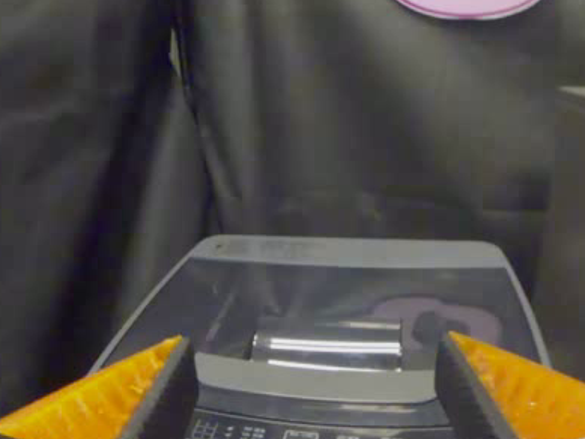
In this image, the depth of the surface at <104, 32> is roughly 0.45 meters.
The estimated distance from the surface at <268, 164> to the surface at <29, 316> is 0.37 meters.
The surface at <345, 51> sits 0.57 meters from the camera.
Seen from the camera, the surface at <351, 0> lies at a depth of 0.54 meters.
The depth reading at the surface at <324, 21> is 0.56 meters.
